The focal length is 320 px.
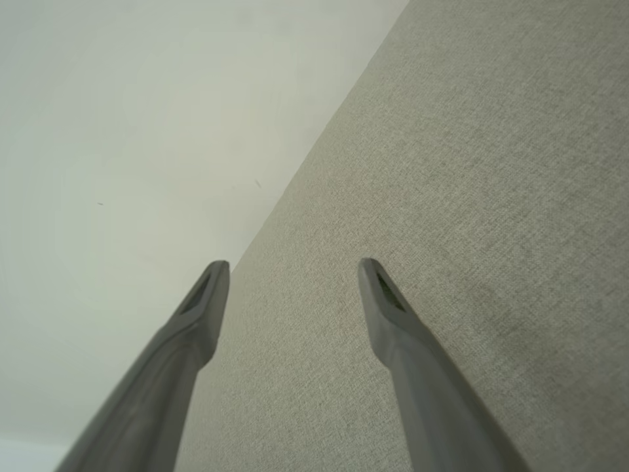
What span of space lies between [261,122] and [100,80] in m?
0.271

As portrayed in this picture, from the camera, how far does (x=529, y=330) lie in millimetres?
134

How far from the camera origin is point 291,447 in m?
0.218

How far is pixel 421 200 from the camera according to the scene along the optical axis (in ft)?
0.669

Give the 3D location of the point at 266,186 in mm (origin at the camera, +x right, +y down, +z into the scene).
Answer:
(-97, -100, 649)

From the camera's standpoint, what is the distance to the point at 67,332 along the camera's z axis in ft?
2.475

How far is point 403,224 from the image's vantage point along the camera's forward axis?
208 millimetres

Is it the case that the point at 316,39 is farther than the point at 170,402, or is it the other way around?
the point at 316,39

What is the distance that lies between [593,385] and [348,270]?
0.146 meters

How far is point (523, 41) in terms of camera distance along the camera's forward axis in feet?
0.624

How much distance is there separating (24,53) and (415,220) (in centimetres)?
64.4

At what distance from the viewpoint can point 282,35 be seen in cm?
52.1

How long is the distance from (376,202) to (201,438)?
29.8cm

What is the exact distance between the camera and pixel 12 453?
3.023 feet

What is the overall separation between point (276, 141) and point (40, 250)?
1.774ft

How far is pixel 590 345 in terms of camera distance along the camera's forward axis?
11.7cm

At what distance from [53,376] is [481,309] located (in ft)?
3.555

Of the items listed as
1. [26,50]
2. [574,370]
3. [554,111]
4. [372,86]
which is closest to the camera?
[574,370]

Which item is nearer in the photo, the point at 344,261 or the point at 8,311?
the point at 344,261

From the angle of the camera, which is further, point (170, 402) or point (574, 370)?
point (574, 370)

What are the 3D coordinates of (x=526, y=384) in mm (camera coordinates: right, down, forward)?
(85, 59, 129)

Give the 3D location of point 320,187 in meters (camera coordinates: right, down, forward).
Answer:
(0.006, -0.050, 0.333)

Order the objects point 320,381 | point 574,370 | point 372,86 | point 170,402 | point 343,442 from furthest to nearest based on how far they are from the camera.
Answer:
1. point 372,86
2. point 320,381
3. point 343,442
4. point 574,370
5. point 170,402
